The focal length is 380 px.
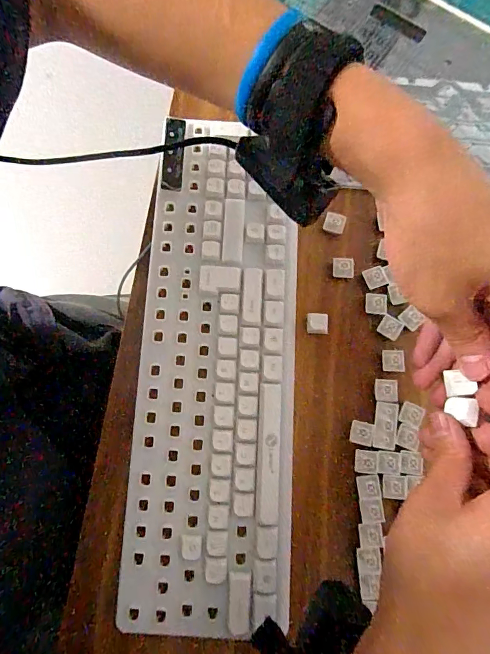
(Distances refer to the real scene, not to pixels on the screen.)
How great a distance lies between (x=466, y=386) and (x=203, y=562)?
220mm

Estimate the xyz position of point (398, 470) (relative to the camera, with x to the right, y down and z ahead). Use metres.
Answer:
(0.118, 0.114, 0.306)

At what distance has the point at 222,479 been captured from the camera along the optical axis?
0.958 feet

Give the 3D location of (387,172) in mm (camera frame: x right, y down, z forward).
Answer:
(68, -74, 193)

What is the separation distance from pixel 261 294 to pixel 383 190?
0.471 ft

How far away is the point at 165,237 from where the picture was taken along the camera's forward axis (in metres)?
0.335

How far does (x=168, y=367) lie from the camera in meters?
0.309

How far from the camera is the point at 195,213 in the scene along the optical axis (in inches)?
13.42

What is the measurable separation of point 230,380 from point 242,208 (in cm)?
15.2

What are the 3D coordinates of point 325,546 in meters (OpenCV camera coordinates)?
(0.062, 0.173, 0.300)

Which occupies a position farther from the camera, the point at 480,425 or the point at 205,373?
the point at 205,373

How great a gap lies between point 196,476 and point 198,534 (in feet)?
0.140

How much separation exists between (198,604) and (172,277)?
25.5 cm

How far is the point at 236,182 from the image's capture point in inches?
13.54

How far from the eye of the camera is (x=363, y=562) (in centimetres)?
29.0

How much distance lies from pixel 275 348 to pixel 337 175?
0.168m

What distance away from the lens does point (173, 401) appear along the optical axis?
0.303 m

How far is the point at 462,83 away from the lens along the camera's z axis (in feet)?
1.255

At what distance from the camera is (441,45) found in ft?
1.296
